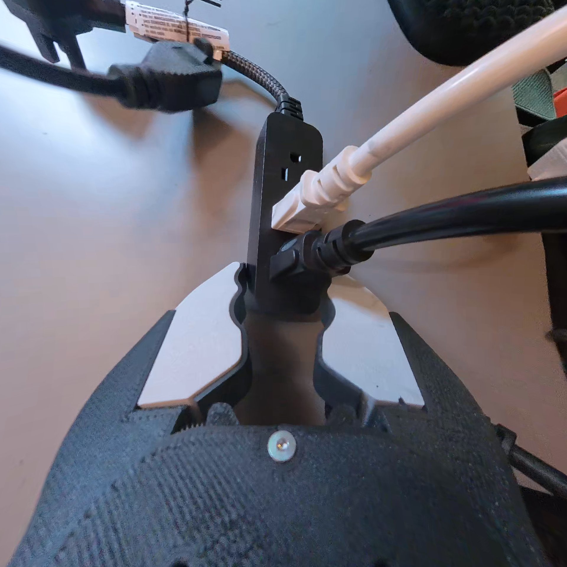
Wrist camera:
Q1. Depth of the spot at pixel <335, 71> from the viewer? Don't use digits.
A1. Eight inches.

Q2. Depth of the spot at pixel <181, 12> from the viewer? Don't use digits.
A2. Seven inches.

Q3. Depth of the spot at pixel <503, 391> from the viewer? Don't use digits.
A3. Seven inches.

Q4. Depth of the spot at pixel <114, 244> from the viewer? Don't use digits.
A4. Five inches.

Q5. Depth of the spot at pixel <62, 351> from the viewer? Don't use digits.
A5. Five inches.

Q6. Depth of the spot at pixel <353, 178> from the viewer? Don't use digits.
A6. Three inches.

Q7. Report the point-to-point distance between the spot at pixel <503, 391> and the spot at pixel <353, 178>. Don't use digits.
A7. Eight inches.

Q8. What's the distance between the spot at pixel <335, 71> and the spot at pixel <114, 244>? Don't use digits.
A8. Eight inches.

